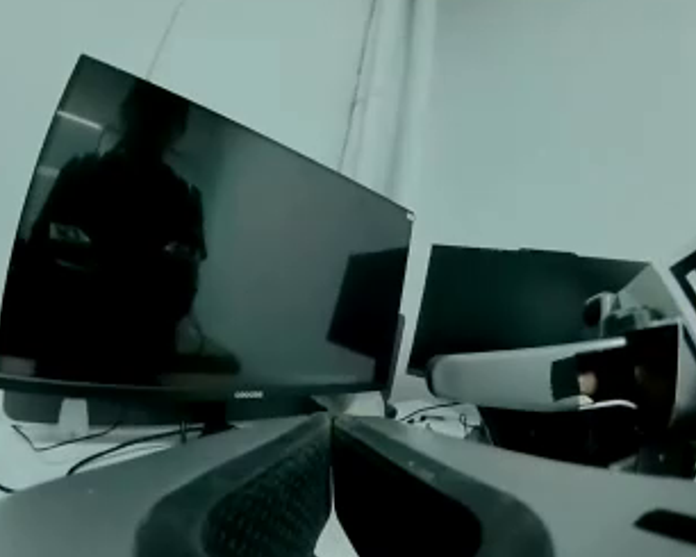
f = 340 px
Where along the depth axis is point (476, 137), counting from the camera in inches? Just the number.
=> 44.3
Of point (171, 32) and point (35, 101), which one is farther from the camera?
=> point (171, 32)
Looking at this photo, what's the depth of point (462, 283) in inches? Just the number.
=> 30.9
What's the distance to point (221, 123) from the camera position in inches? Just the number.
=> 15.5
Along the viewing direction, how far away is point (408, 160) in inches? Just the number.
=> 39.2
